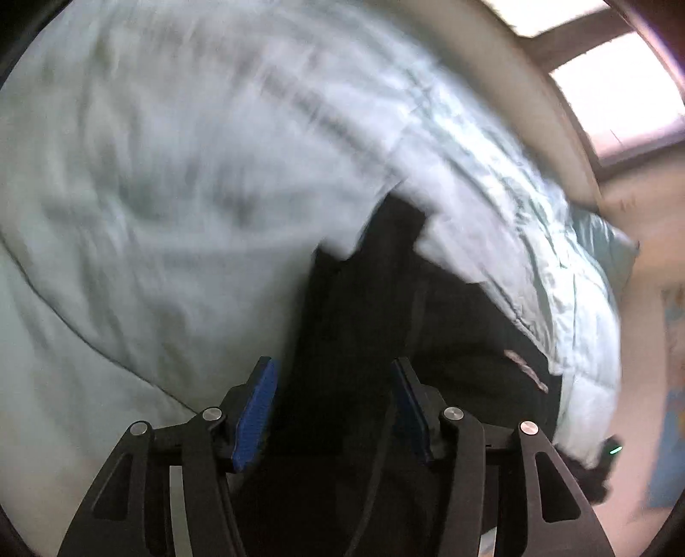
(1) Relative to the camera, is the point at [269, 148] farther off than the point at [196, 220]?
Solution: yes
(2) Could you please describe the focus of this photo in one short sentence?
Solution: The photo is rather soft and blurry, with little fine detail on the fabrics.
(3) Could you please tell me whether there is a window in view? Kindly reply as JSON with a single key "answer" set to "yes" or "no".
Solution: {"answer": "yes"}
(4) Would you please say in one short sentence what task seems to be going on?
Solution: The gripper seems to be handling a dark garment on a bed, perhaps to fold it or pick it up.
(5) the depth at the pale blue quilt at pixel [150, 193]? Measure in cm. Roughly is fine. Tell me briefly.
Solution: Close to 16 centimetres.
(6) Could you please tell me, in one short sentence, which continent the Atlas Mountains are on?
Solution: The Atlas Mountains are in Africa.
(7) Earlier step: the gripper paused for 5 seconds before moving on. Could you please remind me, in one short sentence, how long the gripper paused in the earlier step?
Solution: The gripper paused for 5 seconds.
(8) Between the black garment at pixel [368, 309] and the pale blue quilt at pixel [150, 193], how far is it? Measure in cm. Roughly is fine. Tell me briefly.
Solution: Around 19 centimetres.
